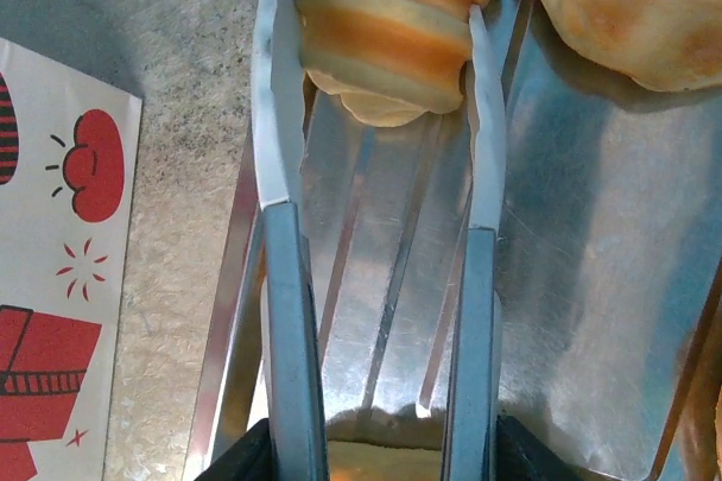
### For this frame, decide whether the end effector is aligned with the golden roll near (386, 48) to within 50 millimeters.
no

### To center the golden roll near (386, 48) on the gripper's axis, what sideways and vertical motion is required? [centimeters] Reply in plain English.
The in-plane displacement from the gripper axis to the golden roll near (386, 48) amounts to 0.1 centimeters to the left and 7.1 centimeters up.

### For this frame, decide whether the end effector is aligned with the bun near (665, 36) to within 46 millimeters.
no

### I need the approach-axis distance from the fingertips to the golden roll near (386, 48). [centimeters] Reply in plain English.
In the pointing direction, the distance still to close between the jaws and the golden roll near (386, 48) is 7.7 centimeters.

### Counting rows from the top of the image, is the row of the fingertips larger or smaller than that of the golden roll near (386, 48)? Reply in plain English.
The row number is larger for the fingertips.

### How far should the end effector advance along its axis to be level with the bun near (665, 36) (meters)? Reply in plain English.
Only counting the approach direction, the bun near (665, 36) is forward of the fingertip plane by 0.083 meters.

